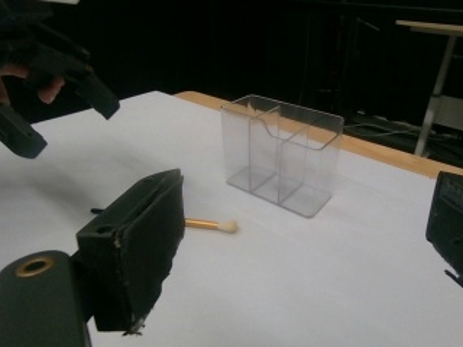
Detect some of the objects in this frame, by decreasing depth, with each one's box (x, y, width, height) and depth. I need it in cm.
clear plastic organizer: [221, 95, 122, 122]; 32.7 cm
makeup brush: [185, 218, 52, 15]; 32.6 cm

